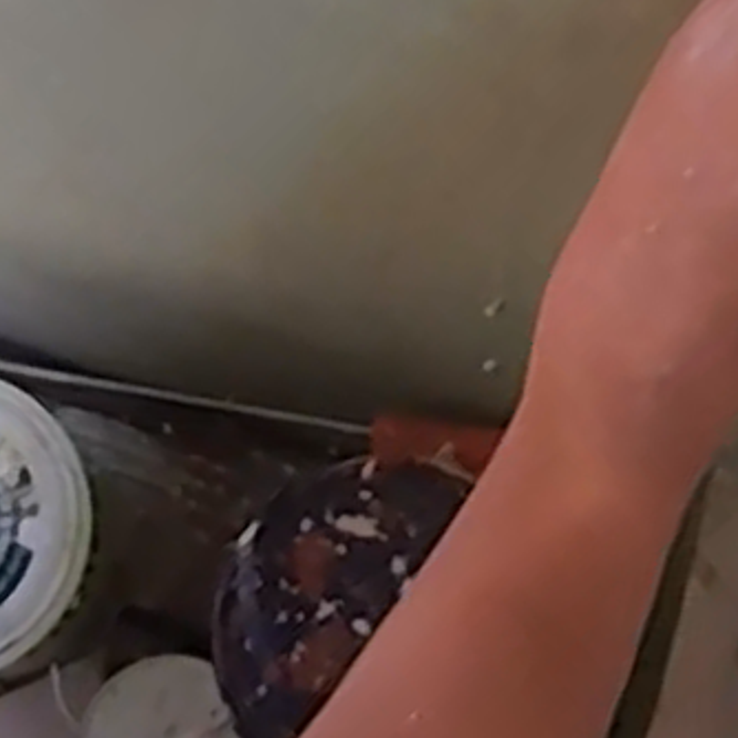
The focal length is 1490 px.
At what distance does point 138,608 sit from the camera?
102.1 centimetres

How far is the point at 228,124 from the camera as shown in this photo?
669 mm

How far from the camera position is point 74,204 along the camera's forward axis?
2.666 feet

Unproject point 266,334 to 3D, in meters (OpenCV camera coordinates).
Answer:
(-0.061, -0.020, 0.872)

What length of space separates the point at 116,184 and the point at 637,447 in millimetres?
509

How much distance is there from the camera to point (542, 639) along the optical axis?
0.331 meters

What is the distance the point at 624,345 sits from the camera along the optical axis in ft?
0.977

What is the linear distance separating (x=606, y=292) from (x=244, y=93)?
355mm

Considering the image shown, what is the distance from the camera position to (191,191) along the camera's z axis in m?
0.753

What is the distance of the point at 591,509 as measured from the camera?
1.042 ft

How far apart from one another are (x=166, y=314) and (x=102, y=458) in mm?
189

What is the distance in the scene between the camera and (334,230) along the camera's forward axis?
2.398 feet

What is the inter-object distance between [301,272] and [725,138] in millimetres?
514

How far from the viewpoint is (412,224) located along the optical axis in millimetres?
698

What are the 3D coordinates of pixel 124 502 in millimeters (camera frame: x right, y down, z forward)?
(-169, 93, 1027)

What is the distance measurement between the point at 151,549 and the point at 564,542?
73.7 centimetres

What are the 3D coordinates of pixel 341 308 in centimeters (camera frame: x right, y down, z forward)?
(-1.5, -3.3, 79.4)
